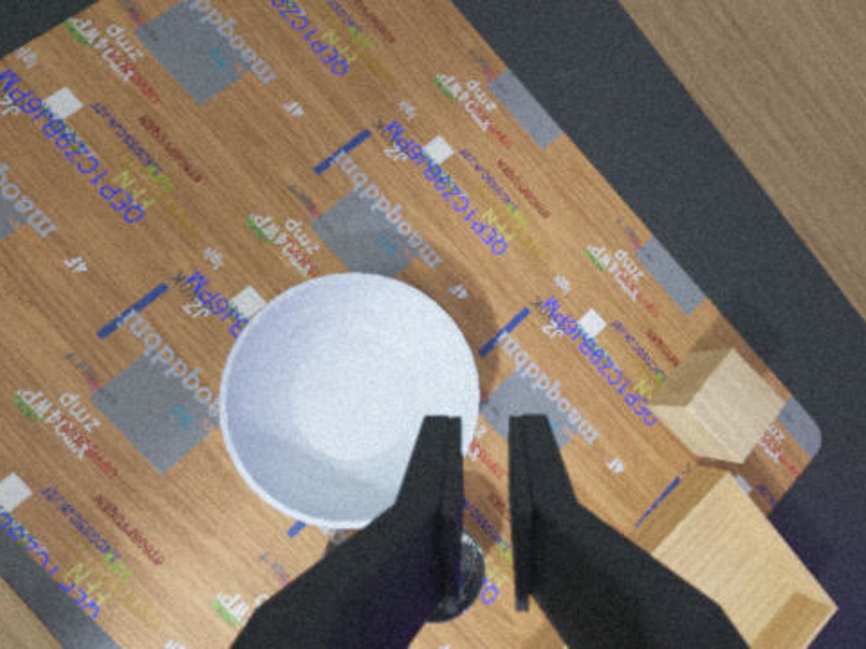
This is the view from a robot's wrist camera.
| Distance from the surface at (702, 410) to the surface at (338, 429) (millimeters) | 221 |
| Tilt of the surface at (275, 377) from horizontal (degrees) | 39 |
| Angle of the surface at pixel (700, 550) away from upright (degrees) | 90 |
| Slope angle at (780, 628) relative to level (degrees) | 90 |
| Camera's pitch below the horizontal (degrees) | 80 |
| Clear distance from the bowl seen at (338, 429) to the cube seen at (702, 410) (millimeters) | 126 |
